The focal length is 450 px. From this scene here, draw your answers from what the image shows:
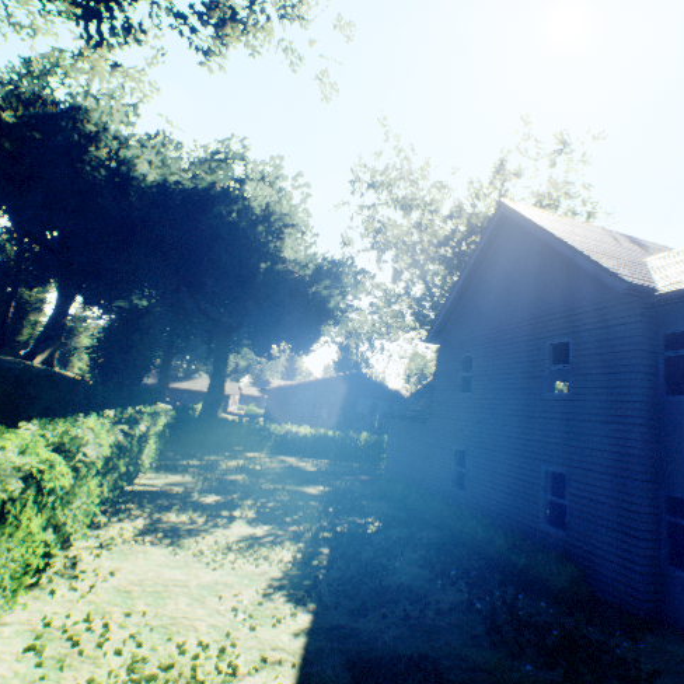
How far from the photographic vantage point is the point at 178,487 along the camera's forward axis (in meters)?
16.5

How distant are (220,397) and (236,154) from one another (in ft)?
74.5

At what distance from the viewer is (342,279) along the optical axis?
37.1m

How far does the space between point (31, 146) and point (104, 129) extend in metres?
5.93

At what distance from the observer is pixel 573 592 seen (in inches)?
382

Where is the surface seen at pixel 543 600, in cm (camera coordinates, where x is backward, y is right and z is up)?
(-963, 426, -540)

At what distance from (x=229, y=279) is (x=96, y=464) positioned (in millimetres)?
29473

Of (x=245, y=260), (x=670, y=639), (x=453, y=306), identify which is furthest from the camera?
(x=245, y=260)

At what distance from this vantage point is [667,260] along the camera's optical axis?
11669mm

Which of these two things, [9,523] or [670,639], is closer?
[9,523]

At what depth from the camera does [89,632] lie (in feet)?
21.4

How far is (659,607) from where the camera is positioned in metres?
9.31

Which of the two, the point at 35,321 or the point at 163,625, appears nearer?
the point at 163,625

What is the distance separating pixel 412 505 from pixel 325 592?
9.01 meters

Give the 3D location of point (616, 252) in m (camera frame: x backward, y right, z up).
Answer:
(-12.65, 8.06, 2.64)

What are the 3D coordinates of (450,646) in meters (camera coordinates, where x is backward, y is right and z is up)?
(-7.23, 1.71, -4.71)

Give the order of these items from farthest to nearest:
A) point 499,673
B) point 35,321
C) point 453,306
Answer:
point 35,321
point 453,306
point 499,673

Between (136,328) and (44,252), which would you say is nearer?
(136,328)

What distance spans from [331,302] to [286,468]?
17555mm

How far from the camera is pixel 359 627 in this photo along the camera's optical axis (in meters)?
7.54

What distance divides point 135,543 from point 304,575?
3816 mm

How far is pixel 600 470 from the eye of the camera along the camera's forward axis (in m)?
10.6

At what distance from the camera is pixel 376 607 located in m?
8.35
